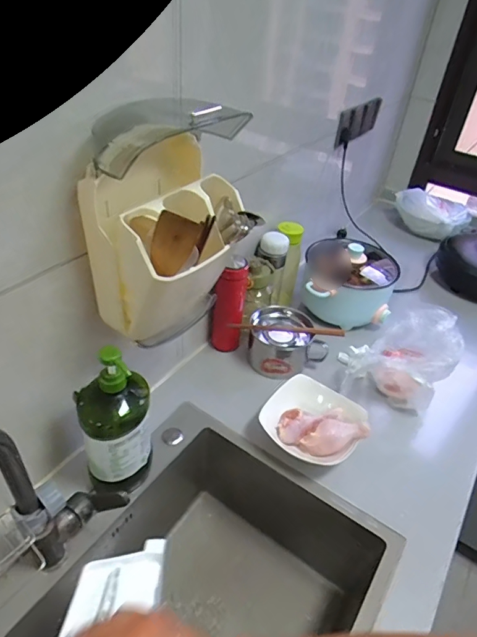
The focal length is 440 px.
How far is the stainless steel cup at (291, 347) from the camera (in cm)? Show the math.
Edges: (247, 347), (328, 347)
Real size ≈ 17.4 cm
Size in the image = 328 - 247 = 81 px
Distance from the camera = focal length * real size / size in the image = 440 * 17.4 / 81 = 94.5 cm
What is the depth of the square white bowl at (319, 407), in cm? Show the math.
Edges: (269, 398), (355, 449)
Real size ≈ 18.5 cm
Size in the image = sqrt((355 - 269)^2 + (449 - 398)^2) = 100 px
Distance from the camera = focal length * real size / size in the image = 440 * 18.5 / 100 = 81.4 cm
